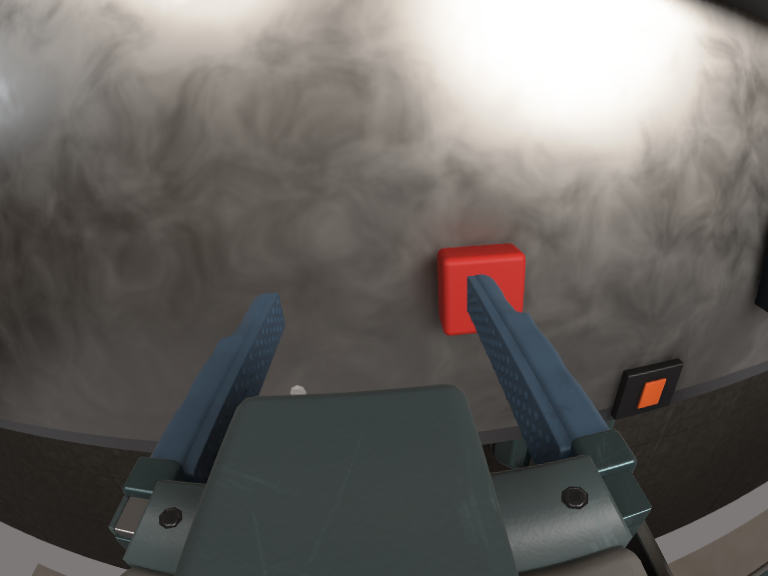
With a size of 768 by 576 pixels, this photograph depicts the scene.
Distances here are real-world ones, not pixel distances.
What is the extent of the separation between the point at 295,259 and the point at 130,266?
14.7 cm

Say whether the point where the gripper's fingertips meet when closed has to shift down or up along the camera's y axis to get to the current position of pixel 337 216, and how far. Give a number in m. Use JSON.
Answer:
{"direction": "up", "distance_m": 0.056}

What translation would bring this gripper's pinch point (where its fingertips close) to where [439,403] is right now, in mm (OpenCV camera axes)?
(11, 8, -123)

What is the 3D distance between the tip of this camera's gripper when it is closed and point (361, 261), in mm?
119

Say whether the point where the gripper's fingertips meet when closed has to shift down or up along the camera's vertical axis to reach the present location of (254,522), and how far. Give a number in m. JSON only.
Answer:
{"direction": "down", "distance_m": 0.017}

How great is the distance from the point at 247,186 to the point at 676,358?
0.44 m

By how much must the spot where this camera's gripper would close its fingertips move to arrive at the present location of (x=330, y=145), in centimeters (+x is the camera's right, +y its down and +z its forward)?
(-3.2, -10.2, 8.2)

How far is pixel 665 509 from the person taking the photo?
6.426 feet

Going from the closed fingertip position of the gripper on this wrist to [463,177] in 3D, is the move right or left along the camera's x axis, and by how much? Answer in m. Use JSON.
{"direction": "right", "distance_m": 0.060}

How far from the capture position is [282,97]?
0.23 m

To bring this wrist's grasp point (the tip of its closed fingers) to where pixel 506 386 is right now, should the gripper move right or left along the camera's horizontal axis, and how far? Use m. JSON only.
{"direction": "right", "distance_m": 0.042}

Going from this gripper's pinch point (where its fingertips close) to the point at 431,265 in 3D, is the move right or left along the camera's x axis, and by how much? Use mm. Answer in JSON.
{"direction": "right", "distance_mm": 39}

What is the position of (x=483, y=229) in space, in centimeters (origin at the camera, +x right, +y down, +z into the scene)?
(7.2, -4.3, 27.6)

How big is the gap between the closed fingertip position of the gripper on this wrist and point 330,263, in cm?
12.3

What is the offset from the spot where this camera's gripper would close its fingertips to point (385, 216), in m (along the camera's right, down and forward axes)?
(0.005, -0.056, 0.103)

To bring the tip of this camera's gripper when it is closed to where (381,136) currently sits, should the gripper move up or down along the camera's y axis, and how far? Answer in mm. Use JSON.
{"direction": "up", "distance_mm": 107}

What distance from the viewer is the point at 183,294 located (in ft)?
0.95

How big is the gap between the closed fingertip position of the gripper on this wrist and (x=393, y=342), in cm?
14.9

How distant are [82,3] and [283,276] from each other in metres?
0.29

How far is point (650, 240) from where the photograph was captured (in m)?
0.28
